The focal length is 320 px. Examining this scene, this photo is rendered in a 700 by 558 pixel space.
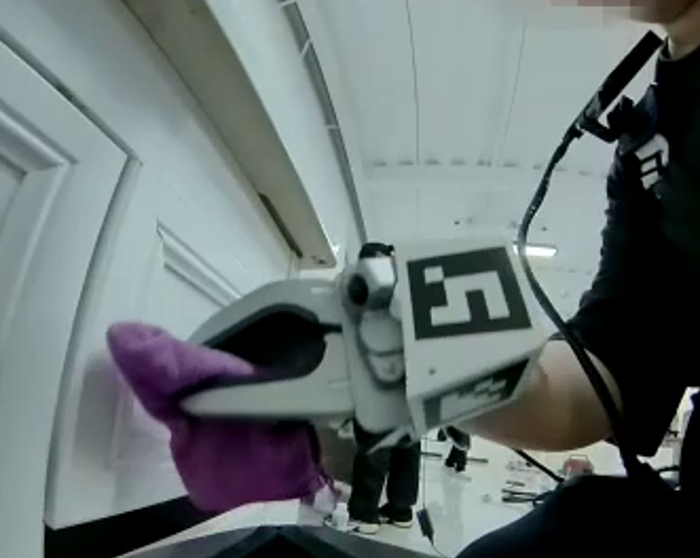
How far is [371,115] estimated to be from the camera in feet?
8.985

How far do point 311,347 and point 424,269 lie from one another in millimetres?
81

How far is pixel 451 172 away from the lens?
122.32 inches

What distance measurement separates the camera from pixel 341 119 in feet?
8.371

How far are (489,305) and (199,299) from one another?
0.203 m

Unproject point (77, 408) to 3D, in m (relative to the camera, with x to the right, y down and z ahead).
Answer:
(-0.138, 0.059, 0.115)

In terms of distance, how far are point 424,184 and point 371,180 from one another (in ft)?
1.620

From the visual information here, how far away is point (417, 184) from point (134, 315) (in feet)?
10.560

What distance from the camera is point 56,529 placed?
0.274 ft

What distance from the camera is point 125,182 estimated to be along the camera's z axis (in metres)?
0.165

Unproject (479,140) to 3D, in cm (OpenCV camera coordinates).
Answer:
(113.4, -123.3, 285.1)

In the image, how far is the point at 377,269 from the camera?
0.549 feet

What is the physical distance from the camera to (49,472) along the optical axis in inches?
3.64

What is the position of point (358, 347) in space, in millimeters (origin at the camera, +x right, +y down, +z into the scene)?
(5, 35, 164)

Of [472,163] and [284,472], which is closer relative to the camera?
[284,472]

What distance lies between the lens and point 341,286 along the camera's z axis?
18.4 centimetres

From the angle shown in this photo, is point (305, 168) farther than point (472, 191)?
No

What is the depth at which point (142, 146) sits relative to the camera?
18.1 cm

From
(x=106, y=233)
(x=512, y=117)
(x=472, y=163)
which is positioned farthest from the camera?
(x=472, y=163)

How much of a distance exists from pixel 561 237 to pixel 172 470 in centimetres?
457.6

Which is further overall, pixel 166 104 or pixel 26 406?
pixel 166 104

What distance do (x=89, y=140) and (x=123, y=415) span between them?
0.528ft

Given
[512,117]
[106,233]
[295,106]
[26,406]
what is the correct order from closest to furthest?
[26,406]
[106,233]
[295,106]
[512,117]
